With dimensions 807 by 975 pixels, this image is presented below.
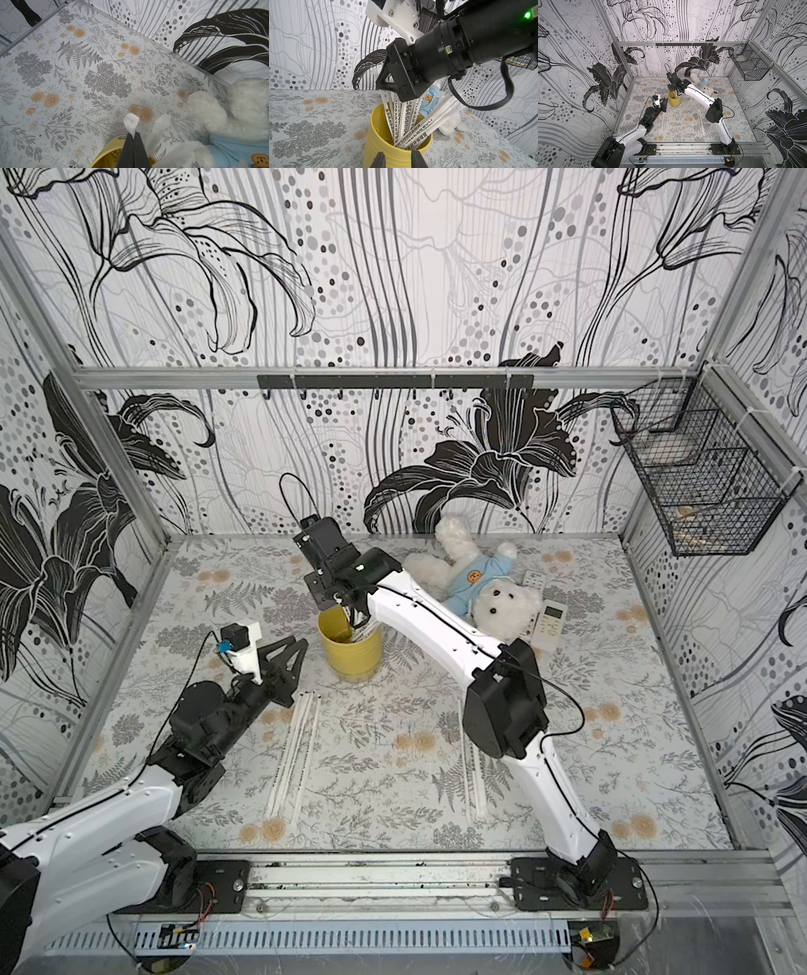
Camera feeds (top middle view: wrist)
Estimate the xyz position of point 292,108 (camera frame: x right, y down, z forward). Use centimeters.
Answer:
(-34.6, 7.0, 33.0)

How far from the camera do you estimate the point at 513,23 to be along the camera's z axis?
94 millimetres

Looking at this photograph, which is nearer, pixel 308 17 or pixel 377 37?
pixel 308 17

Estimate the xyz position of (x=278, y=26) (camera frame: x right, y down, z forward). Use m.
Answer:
(-0.387, -0.165, 0.342)

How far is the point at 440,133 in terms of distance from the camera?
45.5cm

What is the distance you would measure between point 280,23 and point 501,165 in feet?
2.815

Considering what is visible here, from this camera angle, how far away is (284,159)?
8.63 inches

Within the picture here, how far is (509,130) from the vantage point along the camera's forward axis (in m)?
0.619

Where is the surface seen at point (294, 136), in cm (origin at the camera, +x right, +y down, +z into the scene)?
(-27.4, 12.4, 26.4)

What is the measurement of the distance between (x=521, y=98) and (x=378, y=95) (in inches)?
27.76

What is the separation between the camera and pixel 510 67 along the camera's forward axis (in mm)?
636

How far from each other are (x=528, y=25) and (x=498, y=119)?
0.751 m

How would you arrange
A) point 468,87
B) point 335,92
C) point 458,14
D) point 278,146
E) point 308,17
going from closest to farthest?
point 458,14 < point 278,146 < point 308,17 < point 335,92 < point 468,87

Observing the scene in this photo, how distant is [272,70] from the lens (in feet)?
1.219

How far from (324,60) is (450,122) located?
1.773 ft

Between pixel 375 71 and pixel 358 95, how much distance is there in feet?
0.471

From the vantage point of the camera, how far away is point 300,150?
9.57 inches

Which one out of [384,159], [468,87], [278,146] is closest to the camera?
[384,159]

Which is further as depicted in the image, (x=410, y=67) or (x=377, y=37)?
(x=377, y=37)

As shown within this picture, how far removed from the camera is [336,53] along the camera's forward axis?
456 millimetres

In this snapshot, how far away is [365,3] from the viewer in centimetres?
43.7

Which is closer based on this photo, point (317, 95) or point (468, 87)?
point (317, 95)

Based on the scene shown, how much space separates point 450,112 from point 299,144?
0.348m
